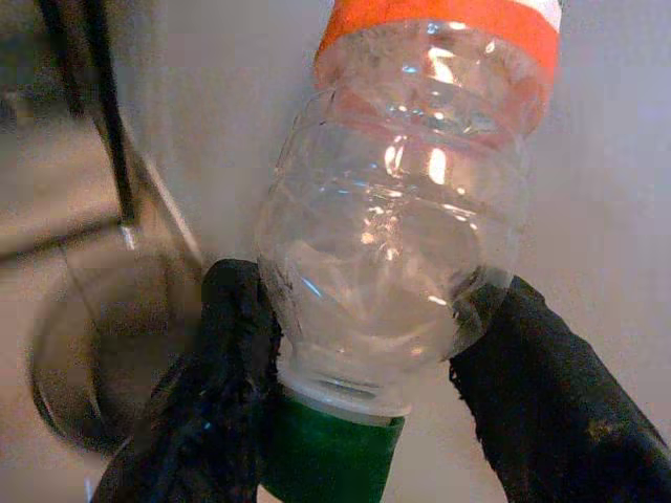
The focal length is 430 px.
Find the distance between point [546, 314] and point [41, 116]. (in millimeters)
Roughly 1018mm.
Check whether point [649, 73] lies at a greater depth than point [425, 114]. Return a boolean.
True
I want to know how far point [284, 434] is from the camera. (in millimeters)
It's about 74mm away.
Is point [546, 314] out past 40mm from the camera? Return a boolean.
True
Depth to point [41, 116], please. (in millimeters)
Roughly 835mm.
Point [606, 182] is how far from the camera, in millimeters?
About 170mm.
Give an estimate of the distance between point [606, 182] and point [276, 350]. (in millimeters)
I'd say 159mm.
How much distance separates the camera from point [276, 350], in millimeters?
Estimated at 76mm.
